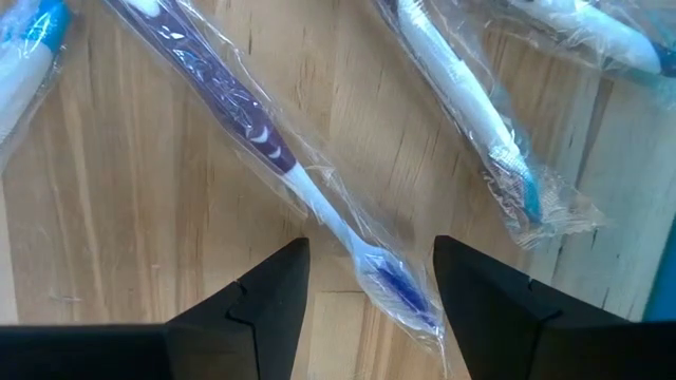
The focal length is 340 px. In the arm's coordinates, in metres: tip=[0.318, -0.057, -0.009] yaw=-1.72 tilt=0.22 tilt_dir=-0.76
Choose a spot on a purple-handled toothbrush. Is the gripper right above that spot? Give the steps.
Purple-handled toothbrush: pixel (238, 110)
Spot straight below the gripper: (377, 248)
Gap right in the picture ~ -0.040 m
Gap up in the picture ~ 0.044 m
Picture right, in the arm's axes = (cos(yaw), sin(yaw)) = (cos(-1.72), sin(-1.72)) = (-0.149, -0.989)
Picture up, in the arm's axes = (-sin(yaw), cos(yaw)) = (0.989, -0.149)
Move = gap right * picture right + gap up * picture up = -0.040 * (-0.149, -0.989) + 0.044 * (0.989, -0.149) = (0.049, 0.033) m
New position = tip + move = (0.318, -0.057) + (0.049, 0.033) = (0.367, -0.024) m
Length of the move = sqrt(0.049**2 + 0.033**2) = 0.059 m
Lined up (within 0.02 m)? 0.059 >= 0.02, so no
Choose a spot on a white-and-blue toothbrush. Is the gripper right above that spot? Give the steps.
White-and-blue toothbrush: pixel (465, 96)
Spot straight below the gripper: (377, 248)
Gap right in the picture ~ 0.022 m
Gap up in the picture ~ 0.047 m
Picture right, in the arm's axes = (cos(yaw), sin(yaw)) = (cos(-1.72), sin(-1.72)) = (-0.149, -0.989)
Picture up, in the arm's axes = (-sin(yaw), cos(yaw)) = (0.989, -0.149)
Move = gap right * picture right + gap up * picture up = 0.022 * (-0.149, -0.989) + 0.047 * (0.989, -0.149) = (0.043, -0.029) m
New position = tip + move = (0.318, -0.057) + (0.043, -0.029) = (0.361, -0.086) m
Length of the move = sqrt(0.043**2 + (-0.029)**2) = 0.052 m
Lined up (within 0.02 m)? 0.052 >= 0.02, so no
